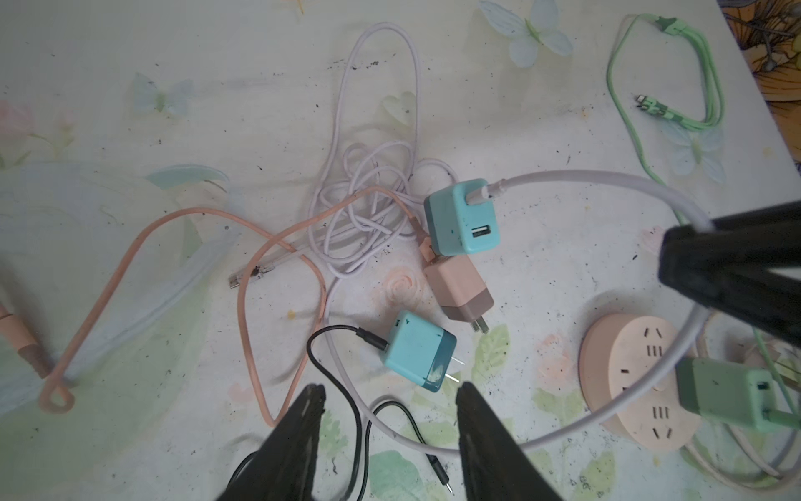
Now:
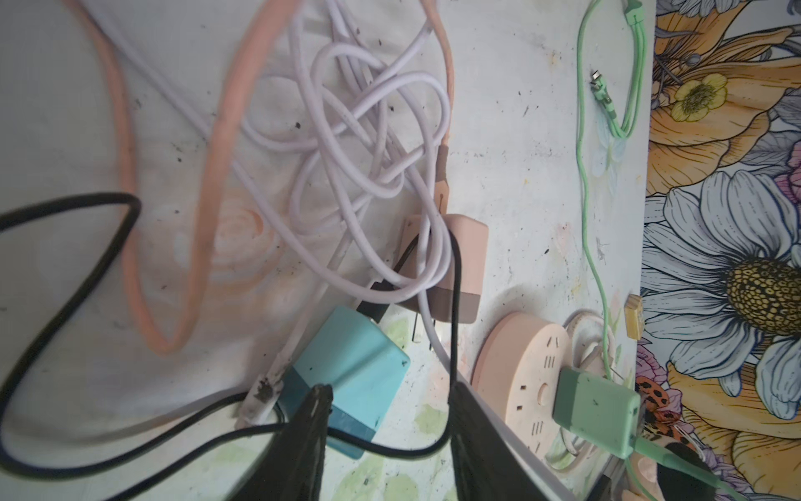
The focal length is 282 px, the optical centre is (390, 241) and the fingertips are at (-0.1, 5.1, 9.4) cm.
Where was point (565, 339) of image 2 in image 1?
[672, 330]
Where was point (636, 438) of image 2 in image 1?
[775, 412]
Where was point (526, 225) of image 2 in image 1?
[599, 241]
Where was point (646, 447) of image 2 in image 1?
[786, 419]
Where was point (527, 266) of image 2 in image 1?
[614, 273]
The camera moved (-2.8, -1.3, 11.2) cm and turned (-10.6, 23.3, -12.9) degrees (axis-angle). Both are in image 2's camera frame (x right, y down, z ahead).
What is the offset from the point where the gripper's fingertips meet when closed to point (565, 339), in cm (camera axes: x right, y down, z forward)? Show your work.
Same point in image 1: (672, 330)
Lens distortion: small
With the camera's turn undone = (672, 330) rotated by (10.6, -23.3, 12.9) degrees = (483, 295)
Disparity in x = 483 − 565 = -82 px
Pixels from centre = 483 − 390 = 93 px
Depth = (focal length × move right − pixels from centre × move ahead) / disparity = (282 × (-2.8) − 93 × 11.2) / (-82) = (-789.6 − 1041.6) / (-82) = -1831.2 / (-82) = 22.3 cm
Right of the camera ≈ 13.9 cm
Down from the camera ≈ 7.3 cm
Offset = (right, down, depth) − fingertips = (13.9, 7.3, 22.3) − (-0.1, 5.1, 9.4) = (14.0, 2.2, 12.9) cm
If I closed now, would that point be between the fingertips? no
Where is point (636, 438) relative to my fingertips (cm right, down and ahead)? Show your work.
Same point in image 1: (775, 412)
Lens distortion: small
With the camera's turn undone = (775, 412) rotated by (10.6, -23.3, 12.9) degrees = (518, 351)
Disparity in x = 518 − 636 = -118 px
Pixels from centre = 518 − 390 = 128 px
Depth = (focal length × move right − pixels from centre × move ahead) / disparity = (282 × (-2.8) − 128 × 11.2) / (-118) = (-789.6 − 1433.6) / (-118) = -2223.2 / (-118) = 18.8 cm
Right of the camera ≈ 16.5 cm
Down from the camera ≈ 12.3 cm
Offset = (right, down, depth) − fingertips = (16.5, 12.3, 18.8) − (-0.1, 5.1, 9.4) = (16.6, 7.2, 9.4) cm
If I closed now, would that point be between the fingertips? no
